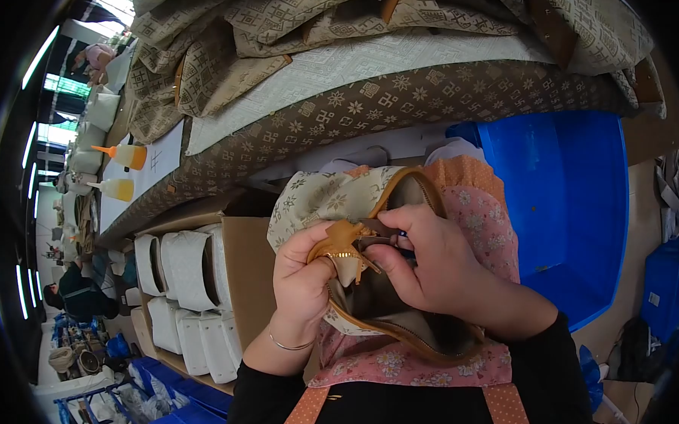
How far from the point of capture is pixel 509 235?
1.122 feet

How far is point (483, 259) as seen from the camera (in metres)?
0.331

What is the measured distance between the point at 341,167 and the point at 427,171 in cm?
18.2

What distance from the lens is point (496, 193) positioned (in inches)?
13.91

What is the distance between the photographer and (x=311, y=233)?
7.66 inches

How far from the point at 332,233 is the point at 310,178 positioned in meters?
0.134

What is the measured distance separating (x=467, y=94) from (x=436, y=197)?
17.8 cm

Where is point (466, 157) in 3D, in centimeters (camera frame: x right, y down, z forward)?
(22.6, -10.1, 36.6)

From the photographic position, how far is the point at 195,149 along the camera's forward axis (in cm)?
38.0

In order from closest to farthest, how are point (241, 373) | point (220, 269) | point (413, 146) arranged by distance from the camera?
point (241, 373)
point (220, 269)
point (413, 146)

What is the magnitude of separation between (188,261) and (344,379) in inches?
24.99

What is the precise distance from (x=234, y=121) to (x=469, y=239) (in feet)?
1.474

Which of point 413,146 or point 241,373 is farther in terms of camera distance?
point 413,146

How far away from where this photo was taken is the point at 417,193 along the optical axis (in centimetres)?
24.7

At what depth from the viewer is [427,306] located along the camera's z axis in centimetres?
16.8

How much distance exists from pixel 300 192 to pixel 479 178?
0.310m

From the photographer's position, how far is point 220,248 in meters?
0.610

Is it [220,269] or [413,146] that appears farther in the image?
[413,146]

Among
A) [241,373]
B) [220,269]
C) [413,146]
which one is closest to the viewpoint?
[241,373]

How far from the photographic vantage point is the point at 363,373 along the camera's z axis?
19.4cm

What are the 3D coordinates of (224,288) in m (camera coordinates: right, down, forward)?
(-0.338, 0.219, 0.598)

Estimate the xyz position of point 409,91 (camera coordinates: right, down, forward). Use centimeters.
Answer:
(9.3, -16.5, 27.7)
